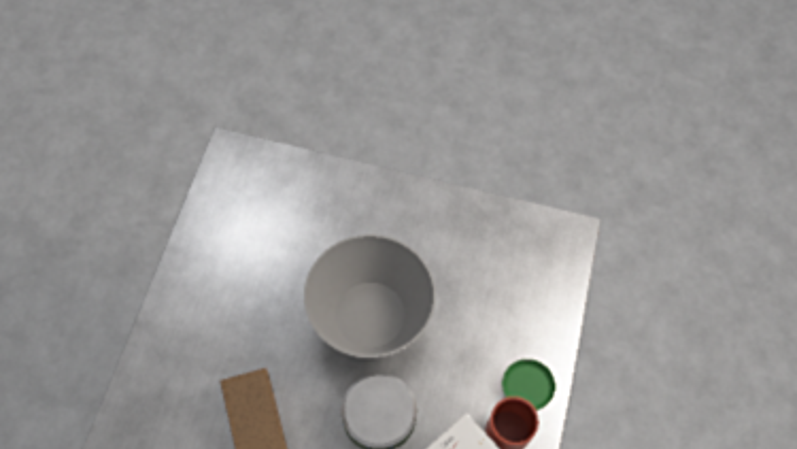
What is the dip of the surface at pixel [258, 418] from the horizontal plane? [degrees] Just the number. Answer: 0
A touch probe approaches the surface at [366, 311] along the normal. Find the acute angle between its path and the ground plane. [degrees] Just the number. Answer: 90
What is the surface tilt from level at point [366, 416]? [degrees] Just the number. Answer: 0
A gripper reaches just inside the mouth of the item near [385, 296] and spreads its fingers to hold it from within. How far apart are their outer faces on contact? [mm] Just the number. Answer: 145
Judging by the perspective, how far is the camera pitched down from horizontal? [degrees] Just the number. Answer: 63
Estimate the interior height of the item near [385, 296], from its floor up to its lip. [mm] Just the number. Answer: 66
